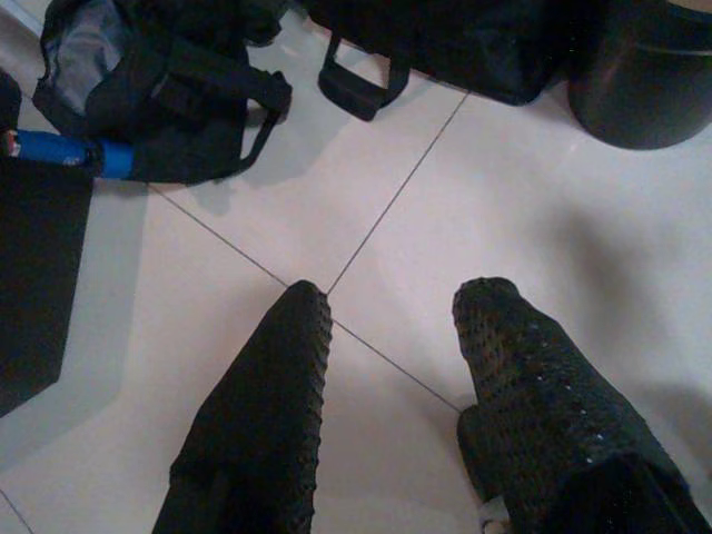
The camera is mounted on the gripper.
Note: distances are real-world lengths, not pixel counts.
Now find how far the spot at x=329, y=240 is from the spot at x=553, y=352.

approximately 58.9 cm

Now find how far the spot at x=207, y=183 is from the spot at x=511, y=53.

approximately 46.8 cm

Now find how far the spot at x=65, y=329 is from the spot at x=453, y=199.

approximately 60.6 cm

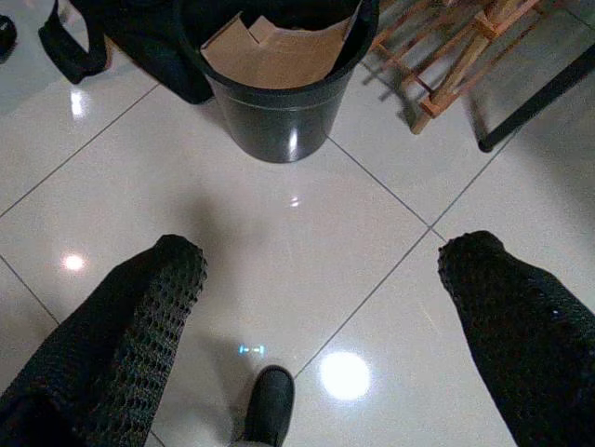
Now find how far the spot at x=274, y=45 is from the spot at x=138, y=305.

approximately 58.7 cm

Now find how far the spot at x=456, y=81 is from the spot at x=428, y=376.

approximately 46.6 cm

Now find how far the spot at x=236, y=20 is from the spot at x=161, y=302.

approximately 58.9 cm

